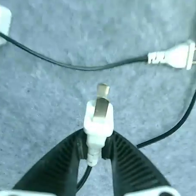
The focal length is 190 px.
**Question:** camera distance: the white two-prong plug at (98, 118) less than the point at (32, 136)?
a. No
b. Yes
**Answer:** b

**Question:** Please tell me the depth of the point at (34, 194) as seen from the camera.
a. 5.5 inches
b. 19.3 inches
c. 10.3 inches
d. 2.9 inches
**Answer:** d

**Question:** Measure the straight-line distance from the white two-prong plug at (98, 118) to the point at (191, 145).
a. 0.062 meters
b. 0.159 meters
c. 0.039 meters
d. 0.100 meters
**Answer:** b

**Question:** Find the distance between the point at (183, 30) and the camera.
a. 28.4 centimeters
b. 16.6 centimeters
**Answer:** b

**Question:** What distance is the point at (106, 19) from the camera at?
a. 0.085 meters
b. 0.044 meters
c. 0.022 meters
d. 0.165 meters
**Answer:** d

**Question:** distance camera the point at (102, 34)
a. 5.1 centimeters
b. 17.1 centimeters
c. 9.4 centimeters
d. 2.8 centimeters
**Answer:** b

